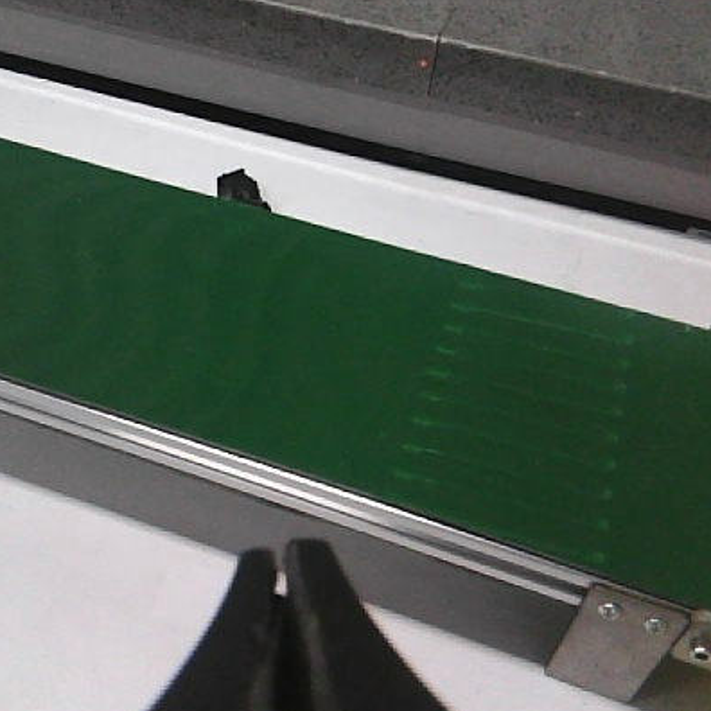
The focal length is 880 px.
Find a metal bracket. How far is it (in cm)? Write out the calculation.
Location: (618, 636)
Endpoints: (576, 620), (656, 665)
Apparent size = sqrt((656 - 576)^2 + (665 - 620)^2) = 92 px
True size: about 3.4 cm
Distance from the camera = focal length * true size / apparent size = 880 * 3.4 / 92 = 32.5 cm
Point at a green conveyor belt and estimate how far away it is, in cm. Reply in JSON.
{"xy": [674, 460], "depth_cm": 34.6}
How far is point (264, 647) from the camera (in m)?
0.086
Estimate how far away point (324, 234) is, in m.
0.432
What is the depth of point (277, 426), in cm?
34.8
